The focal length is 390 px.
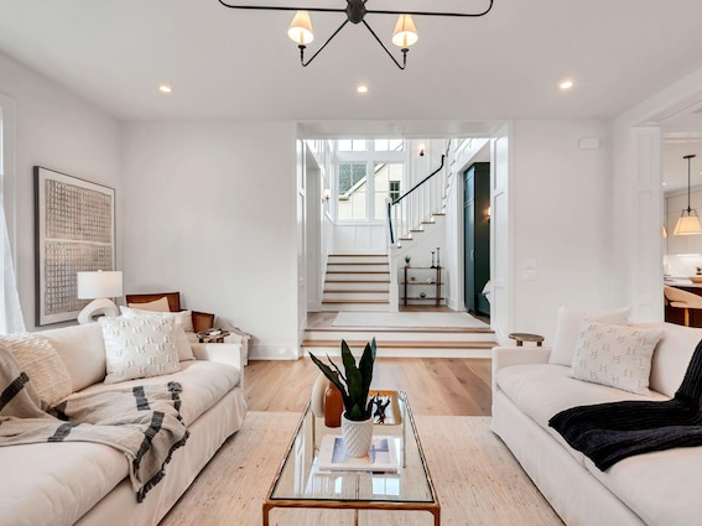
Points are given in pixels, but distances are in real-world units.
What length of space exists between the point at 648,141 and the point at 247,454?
16.1ft

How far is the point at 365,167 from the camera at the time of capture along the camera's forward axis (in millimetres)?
9655

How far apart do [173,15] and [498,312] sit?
14.5 feet

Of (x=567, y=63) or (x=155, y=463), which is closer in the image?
(x=155, y=463)

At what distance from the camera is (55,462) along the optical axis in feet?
4.47

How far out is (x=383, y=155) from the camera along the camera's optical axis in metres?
9.59

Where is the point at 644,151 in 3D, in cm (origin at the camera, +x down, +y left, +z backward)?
(-120, -315, -421)

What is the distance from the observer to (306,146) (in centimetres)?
559

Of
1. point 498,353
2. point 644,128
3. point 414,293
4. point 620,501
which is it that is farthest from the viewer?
point 414,293

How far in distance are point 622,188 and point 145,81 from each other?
16.4ft

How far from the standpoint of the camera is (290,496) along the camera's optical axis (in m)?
1.33

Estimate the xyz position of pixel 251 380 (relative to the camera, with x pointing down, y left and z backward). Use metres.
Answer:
(1.17, 0.98, -3.92)

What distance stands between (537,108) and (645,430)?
356 cm

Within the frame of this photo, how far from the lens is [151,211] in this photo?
15.3 feet

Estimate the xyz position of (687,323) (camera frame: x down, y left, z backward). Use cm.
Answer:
(79, -438, -509)

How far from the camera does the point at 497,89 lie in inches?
147

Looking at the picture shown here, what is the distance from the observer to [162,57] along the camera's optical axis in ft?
10.4

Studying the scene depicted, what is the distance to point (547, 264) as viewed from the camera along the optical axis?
4527 millimetres

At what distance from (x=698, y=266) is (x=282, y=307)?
822cm

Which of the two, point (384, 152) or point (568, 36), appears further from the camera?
point (384, 152)

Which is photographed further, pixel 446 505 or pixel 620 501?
pixel 446 505

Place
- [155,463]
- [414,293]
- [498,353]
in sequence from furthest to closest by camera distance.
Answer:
[414,293]
[498,353]
[155,463]

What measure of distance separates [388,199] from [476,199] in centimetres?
238
